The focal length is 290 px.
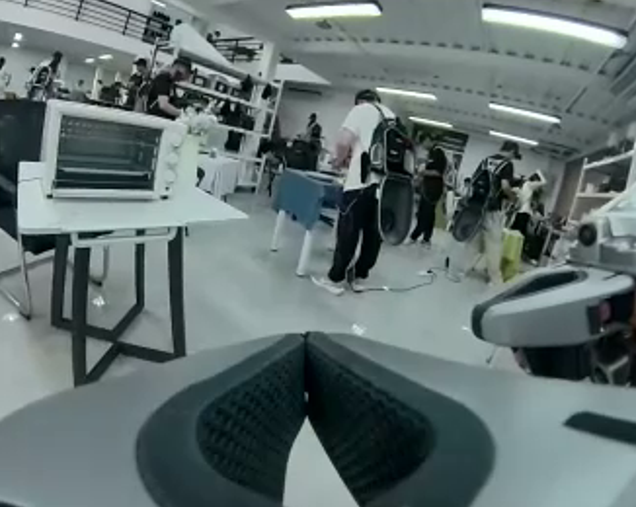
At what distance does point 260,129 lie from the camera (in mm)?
4287

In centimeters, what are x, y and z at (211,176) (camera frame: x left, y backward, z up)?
(103.9, -268.1, 73.2)

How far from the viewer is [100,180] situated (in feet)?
2.499

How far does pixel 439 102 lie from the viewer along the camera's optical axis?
15.402 ft

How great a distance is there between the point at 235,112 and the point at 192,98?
27.92 inches

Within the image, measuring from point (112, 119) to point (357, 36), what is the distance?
4.235m

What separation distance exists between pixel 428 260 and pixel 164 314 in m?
3.055

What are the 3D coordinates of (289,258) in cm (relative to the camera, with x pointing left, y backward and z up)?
(25.7, -268.5, -4.8)

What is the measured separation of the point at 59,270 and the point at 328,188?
1.711 meters

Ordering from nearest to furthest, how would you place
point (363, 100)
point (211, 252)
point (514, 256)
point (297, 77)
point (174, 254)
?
point (174, 254)
point (363, 100)
point (211, 252)
point (514, 256)
point (297, 77)

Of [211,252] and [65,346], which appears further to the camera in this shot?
[211,252]

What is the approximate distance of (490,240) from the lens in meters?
3.153

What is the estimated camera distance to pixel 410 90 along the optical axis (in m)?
4.613

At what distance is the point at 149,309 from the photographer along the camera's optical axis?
4.896 ft

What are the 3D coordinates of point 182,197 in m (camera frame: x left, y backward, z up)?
(0.503, -1.012, 0.195)

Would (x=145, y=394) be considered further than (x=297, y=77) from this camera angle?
No

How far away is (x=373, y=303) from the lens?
7.504 feet

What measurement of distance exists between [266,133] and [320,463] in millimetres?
4375

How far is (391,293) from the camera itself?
251.2 centimetres

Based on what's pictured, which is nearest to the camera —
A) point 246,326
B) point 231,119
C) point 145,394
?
point 145,394

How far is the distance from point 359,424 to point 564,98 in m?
5.763

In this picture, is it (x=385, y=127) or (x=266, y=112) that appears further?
(x=266, y=112)

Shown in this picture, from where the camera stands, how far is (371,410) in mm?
83
